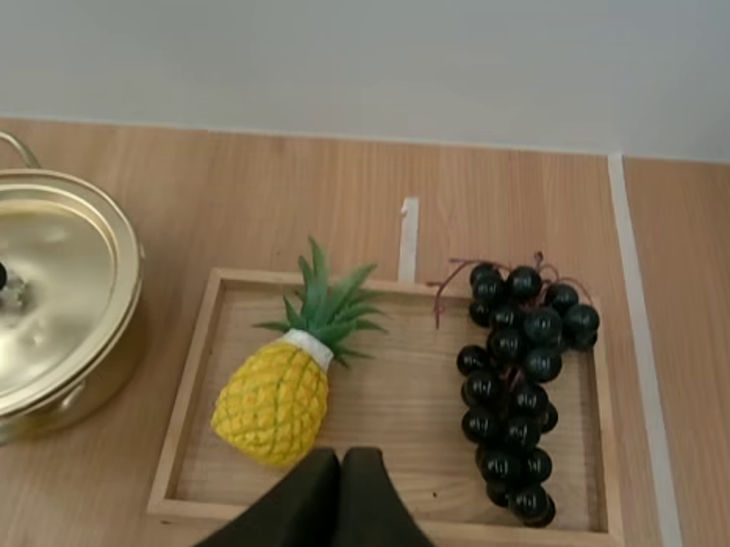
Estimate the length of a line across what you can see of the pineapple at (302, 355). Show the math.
Real span ≈ 12.3 cm
Endpoints: (244, 453), (353, 272)
Apparent span = √((353 - 244)² + (453 - 272)²) = 211 px
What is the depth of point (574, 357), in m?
0.399
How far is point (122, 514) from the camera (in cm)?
35.0
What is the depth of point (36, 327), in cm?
32.5
